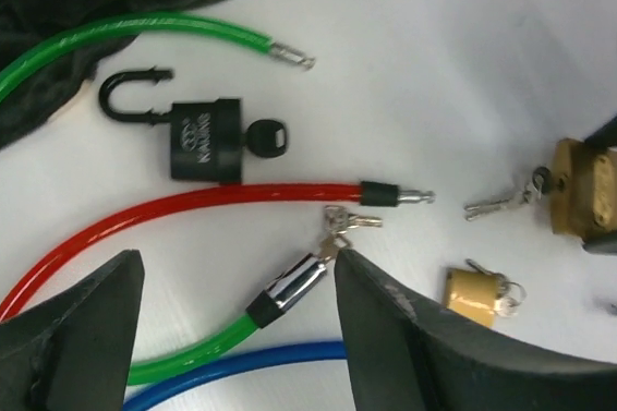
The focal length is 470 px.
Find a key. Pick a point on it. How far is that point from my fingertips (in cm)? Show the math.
Where the fingertips would meet: at (237, 256), depth ~ 14.9 cm
Key: at (340, 219), depth ~ 32.1 cm
Ahead = object depth - fingertip depth = 32.1 - 14.9 = 17.2 cm
Right of the fingertips ~ 6.8 cm
Down from the fingertips ~ -0.3 cm
Straight-line distance = sqrt(ahead**2 + right**2 + down**2) = sqrt(17.2**2 + 6.8**2 + (-0.3)**2) = 18.5 cm
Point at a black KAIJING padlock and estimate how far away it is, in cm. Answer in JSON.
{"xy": [208, 140], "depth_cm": 30.2}
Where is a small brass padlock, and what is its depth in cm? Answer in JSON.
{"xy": [479, 290], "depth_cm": 31.0}
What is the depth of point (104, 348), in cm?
10.4
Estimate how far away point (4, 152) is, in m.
0.323
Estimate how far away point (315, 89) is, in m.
0.336
